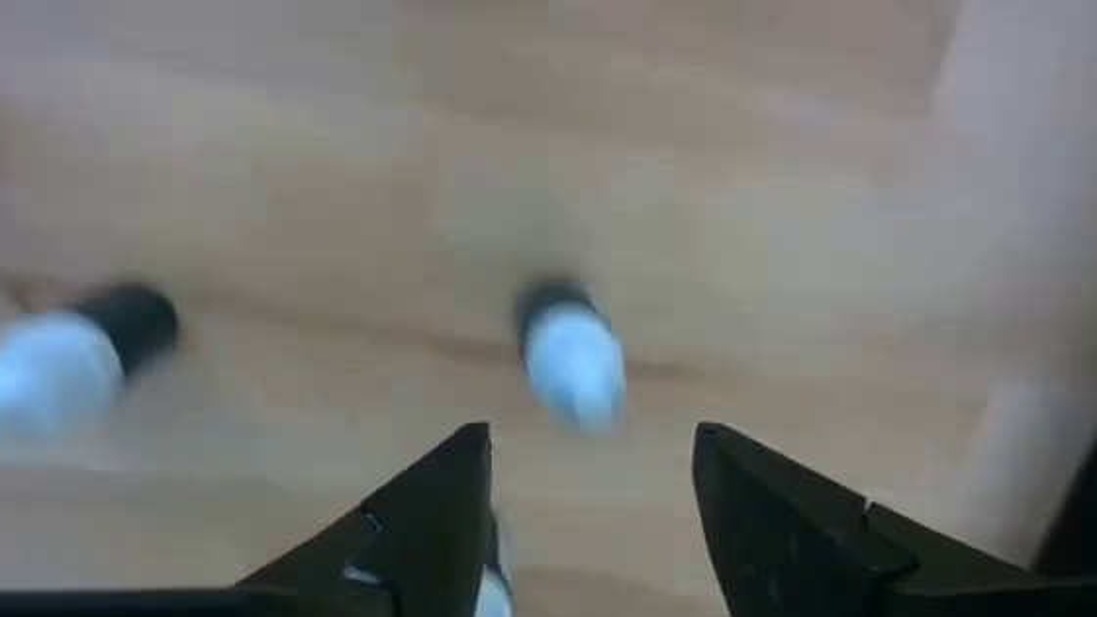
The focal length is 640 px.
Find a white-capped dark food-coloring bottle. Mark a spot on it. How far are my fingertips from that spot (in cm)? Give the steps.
Where the fingertips would meet: pixel (608, 459), depth ≈ 10.9 cm
White-capped dark food-coloring bottle: pixel (565, 357), depth ≈ 11.5 cm
Ahead = object depth − fingertip depth = 11.5 − 10.9 = 0.6 cm
Right of the fingertips ≈ -0.7 cm
Down from the fingertips ≈ -1.7 cm
Distance = √(ahead² + right² + down²) = √(0.6² + (-0.7)² + (-1.7)²) = 1.9 cm
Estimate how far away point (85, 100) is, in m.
0.120
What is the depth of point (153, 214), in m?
0.129
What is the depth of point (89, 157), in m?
0.124
